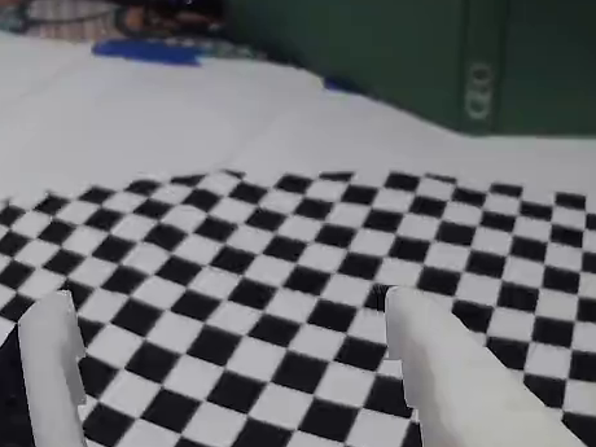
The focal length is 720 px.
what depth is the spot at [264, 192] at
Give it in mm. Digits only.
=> 406
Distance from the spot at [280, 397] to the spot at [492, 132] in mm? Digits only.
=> 263
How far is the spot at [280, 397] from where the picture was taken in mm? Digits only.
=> 279
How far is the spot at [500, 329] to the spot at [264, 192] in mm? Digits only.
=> 161
